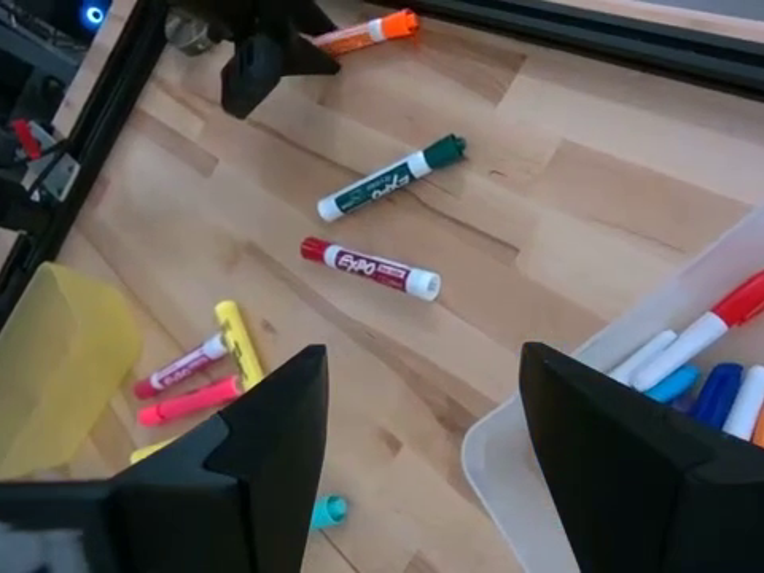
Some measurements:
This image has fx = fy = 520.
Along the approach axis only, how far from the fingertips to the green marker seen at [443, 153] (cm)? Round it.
26 centimeters more.
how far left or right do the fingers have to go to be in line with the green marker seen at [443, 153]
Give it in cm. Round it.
Best guess: 3 centimeters to the right.
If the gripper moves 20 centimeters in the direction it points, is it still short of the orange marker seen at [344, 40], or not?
Yes
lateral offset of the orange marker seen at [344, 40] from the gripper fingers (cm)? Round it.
Around 4 centimeters to the left.
